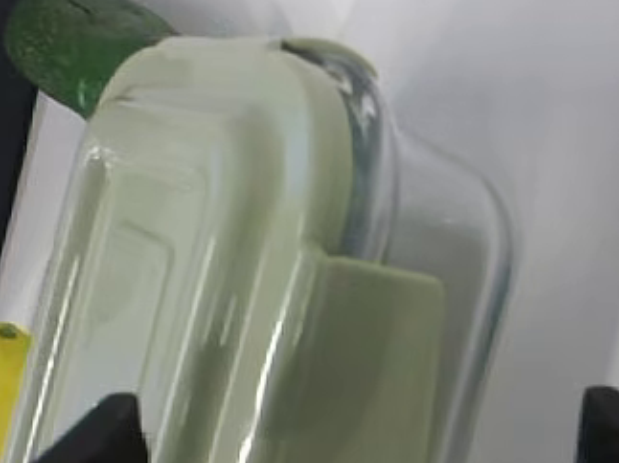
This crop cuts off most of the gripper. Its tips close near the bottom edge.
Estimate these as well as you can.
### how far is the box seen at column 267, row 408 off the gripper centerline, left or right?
left by 0.013 meters

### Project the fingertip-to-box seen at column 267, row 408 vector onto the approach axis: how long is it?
0.017 meters

